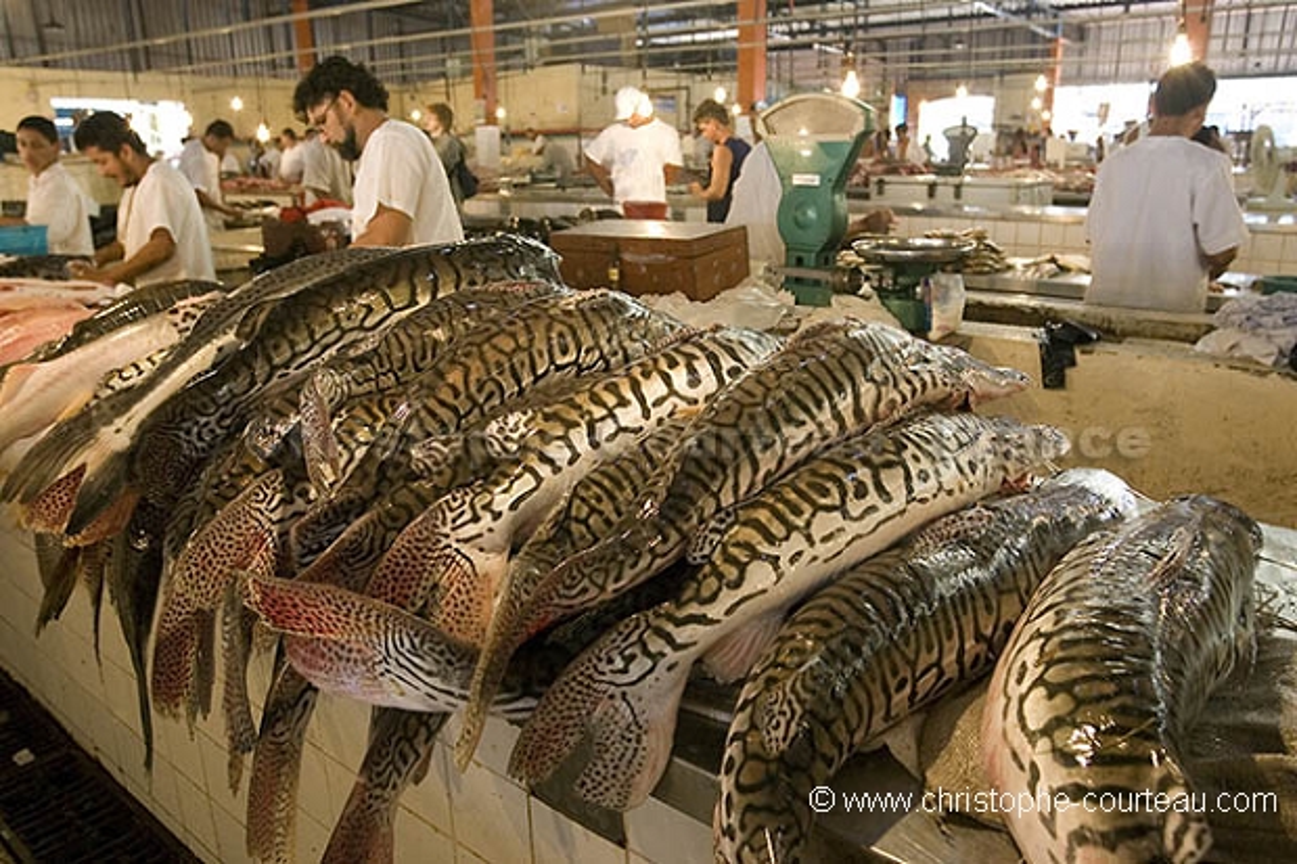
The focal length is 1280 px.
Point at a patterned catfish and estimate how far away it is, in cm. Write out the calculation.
Location: (764, 586)
Edge pixels: (517, 775), (1007, 419)
Apparent size = √((1007 − 517)² + (775 − 419)²) = 606 px
True size ≈ 83.1 cm
Distance from the camera = focal length × true size ÷ apparent size = 1280 × 83.1 ÷ 606 = 175.5 cm
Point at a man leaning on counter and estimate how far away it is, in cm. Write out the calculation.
Location: (1164, 208)
Edge pixels: (1145, 308), (1193, 63)
Apparent size = √((1193 − 1145)² + (308 − 63)²) = 250 px
True size ≈ 73.0 cm
Distance from the camera = focal length × true size ÷ apparent size = 1280 × 73.0 ÷ 250 = 373.8 cm
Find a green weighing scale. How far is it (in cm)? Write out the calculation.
Location: (814, 183)
Edge pixels: (808, 304), (818, 93)
Apparent size = √((818 − 808)² + (304 − 93)²) = 211 px
True size ≈ 63.0 cm
Distance from the camera = focal length × true size ÷ apparent size = 1280 × 63.0 ÷ 211 = 382.2 cm
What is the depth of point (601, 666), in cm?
172.1
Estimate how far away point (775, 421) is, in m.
1.834
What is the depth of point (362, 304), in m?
2.103
